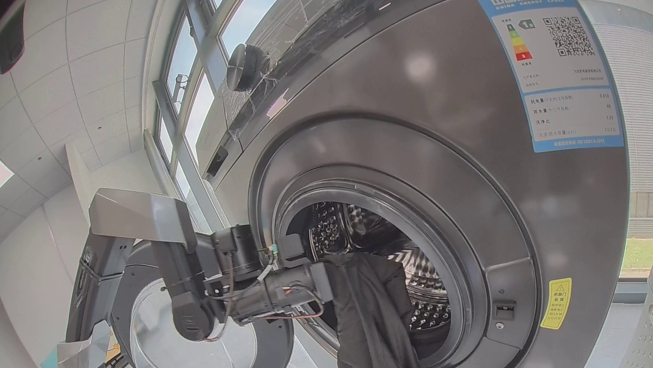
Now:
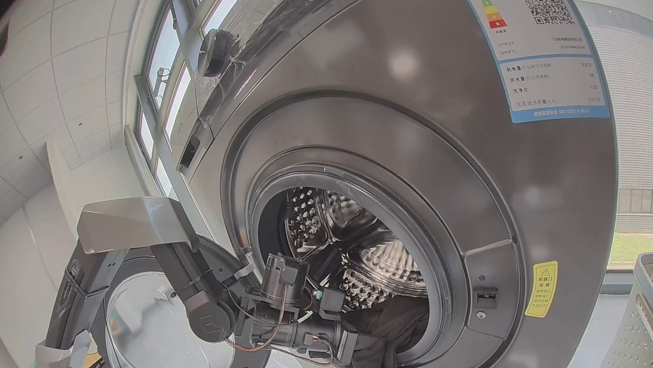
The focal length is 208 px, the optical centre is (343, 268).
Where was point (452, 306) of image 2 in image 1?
[472, 315]
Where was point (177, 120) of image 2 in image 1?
[203, 130]
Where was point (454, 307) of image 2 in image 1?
[474, 316]
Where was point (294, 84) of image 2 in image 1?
[323, 104]
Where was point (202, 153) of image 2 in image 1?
[230, 164]
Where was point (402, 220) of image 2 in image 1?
[426, 233]
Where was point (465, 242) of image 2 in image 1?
[486, 258]
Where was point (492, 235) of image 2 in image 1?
[512, 252]
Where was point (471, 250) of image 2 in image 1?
[492, 266]
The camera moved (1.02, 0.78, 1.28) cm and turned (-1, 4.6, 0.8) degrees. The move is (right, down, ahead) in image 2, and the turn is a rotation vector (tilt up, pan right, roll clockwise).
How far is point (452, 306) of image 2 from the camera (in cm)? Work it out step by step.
Same point in image 1: (472, 315)
Lens distortion: too large to triangulate
Estimated depth ≈ 19.3 cm
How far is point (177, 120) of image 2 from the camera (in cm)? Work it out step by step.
Same point in image 1: (203, 130)
Lens distortion: too large to triangulate
Estimated depth ≈ 26.5 cm
